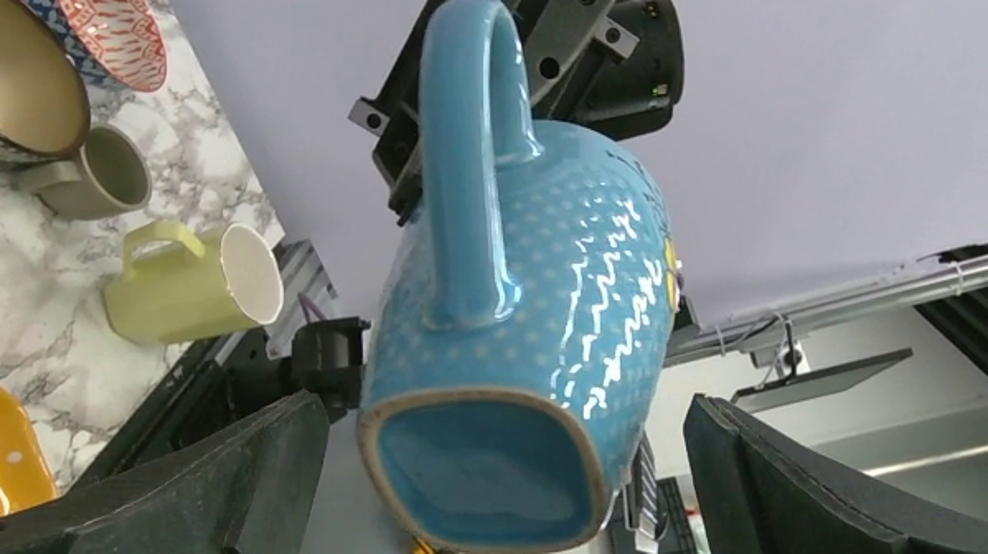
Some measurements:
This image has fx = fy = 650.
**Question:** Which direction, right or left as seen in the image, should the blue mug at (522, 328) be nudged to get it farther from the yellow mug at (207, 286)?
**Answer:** right

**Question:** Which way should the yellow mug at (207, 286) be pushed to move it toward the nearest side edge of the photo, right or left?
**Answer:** left

